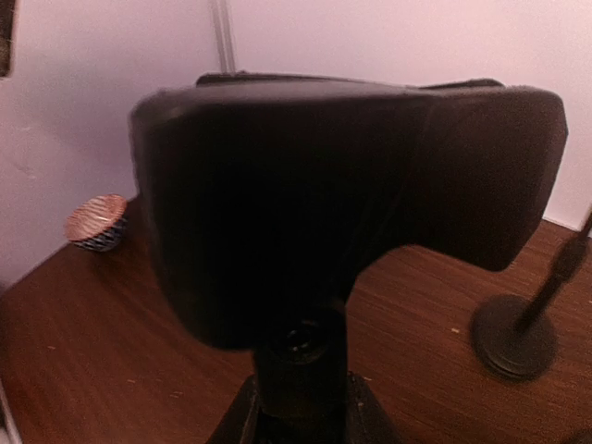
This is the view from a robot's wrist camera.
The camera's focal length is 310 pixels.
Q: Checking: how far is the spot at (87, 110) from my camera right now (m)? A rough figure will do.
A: 0.47
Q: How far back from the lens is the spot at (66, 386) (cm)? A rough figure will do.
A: 25
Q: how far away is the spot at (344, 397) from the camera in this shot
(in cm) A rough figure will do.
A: 7
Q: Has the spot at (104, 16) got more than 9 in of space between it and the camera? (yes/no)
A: Yes.
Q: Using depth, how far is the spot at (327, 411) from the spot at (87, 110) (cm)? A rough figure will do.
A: 62
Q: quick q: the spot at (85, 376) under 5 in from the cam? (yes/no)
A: No.
